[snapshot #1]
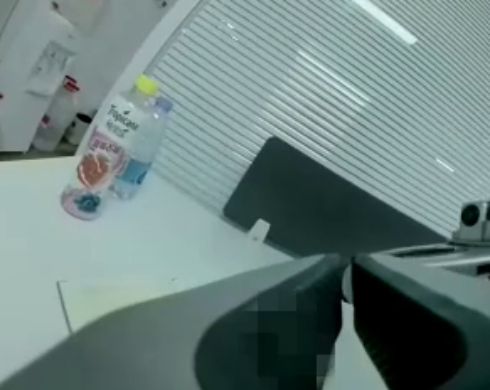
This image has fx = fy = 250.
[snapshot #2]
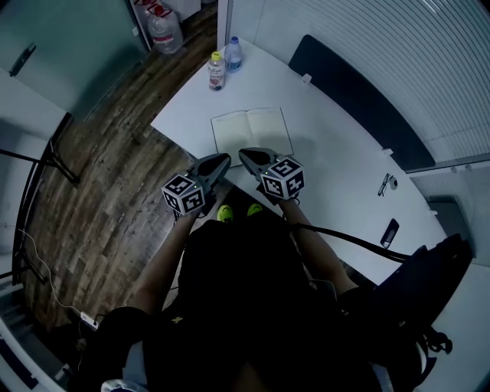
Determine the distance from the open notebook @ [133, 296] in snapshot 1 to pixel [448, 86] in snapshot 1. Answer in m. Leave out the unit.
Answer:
0.919
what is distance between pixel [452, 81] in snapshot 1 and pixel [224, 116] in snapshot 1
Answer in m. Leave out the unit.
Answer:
0.725
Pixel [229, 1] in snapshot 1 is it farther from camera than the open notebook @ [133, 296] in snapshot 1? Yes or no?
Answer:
yes
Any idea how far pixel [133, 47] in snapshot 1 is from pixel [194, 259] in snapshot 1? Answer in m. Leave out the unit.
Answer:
2.425
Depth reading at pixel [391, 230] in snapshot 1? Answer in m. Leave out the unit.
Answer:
0.632
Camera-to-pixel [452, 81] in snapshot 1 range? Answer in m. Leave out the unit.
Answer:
0.567
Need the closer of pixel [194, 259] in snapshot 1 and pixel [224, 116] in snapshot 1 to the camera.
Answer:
pixel [194, 259] in snapshot 1
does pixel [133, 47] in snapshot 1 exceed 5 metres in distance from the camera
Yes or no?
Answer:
no
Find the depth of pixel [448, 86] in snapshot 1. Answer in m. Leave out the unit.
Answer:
0.572
